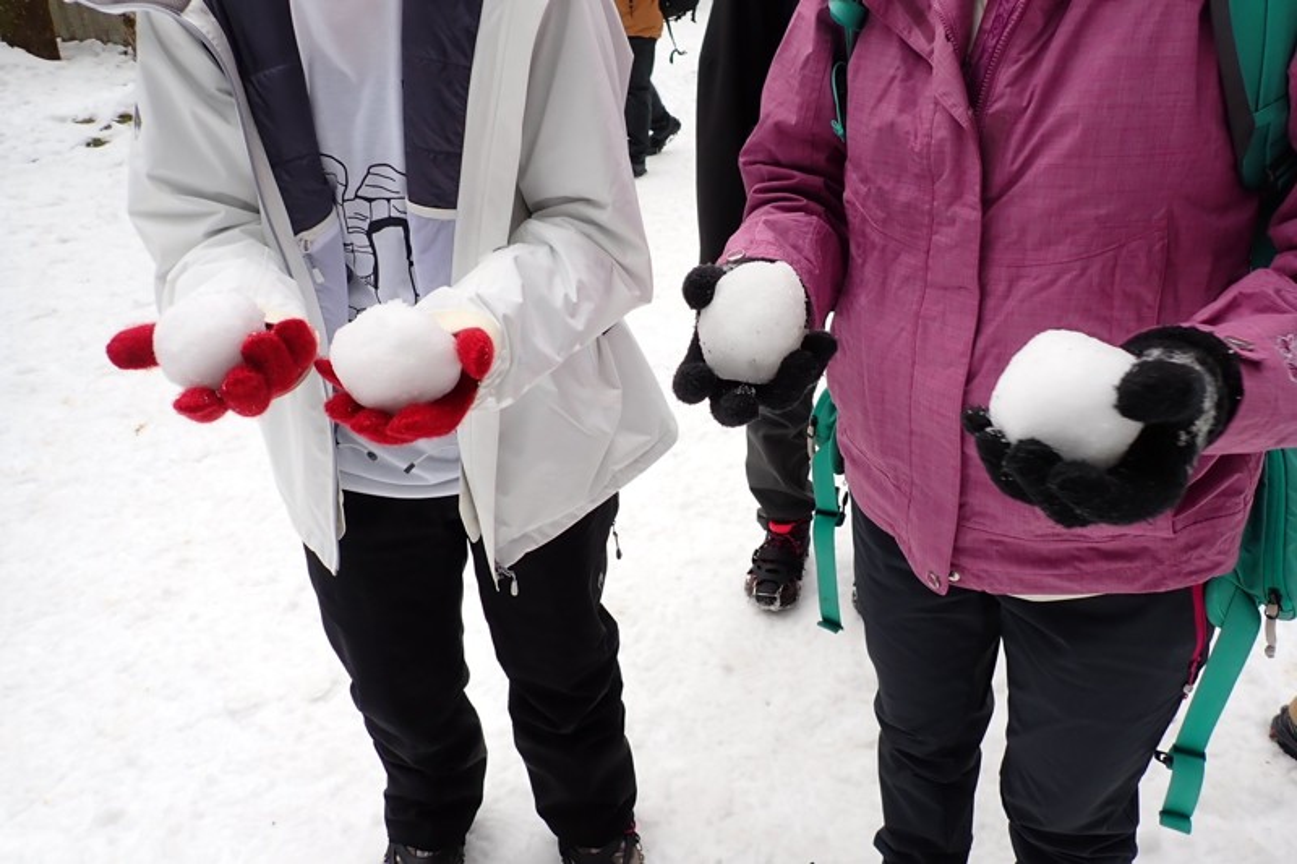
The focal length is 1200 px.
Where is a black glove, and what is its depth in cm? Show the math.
Position in the image: (1155, 457)
Endpoints: (1018, 500), (1236, 370)
Span in the image = √((1236 - 1018)² + (500 - 370)²) = 254 px
Actual span ≈ 14.9 cm
Depth = focal length × actual span / span in the image = 1200 × 14.9 / 254 = 70.4 cm
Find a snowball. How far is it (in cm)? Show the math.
Position in the image: (1065, 397)
Endpoints: (1009, 365), (1137, 435)
Span in the image = √((1137 - 1009)² + (435 - 365)²) = 146 px
Actual span ≈ 8.6 cm
Depth = focal length × actual span / span in the image = 1200 × 8.6 / 146 = 70.7 cm
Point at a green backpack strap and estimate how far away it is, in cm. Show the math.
Position in the image: (1210, 701)
Endpoints: (1171, 827), (1242, 590)
Span in the image = √((1242 - 1171)² + (827 - 590)²) = 247 px
Actual span ≈ 22.1 cm
Depth = focal length × actual span / span in the image = 1200 × 22.1 / 247 = 107.4 cm
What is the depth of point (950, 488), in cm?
99.1
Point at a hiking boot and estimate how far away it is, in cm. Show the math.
Position in the image: (779, 564)
Endpoints: (764, 608), (793, 522)
Span in the image = √((793 - 764)² + (608 - 522)²) = 91 px
Actual span ≈ 14.5 cm
Depth = focal length × actual span / span in the image = 1200 × 14.5 / 91 = 191.2 cm
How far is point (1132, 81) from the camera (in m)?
0.836
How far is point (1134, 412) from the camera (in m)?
0.692
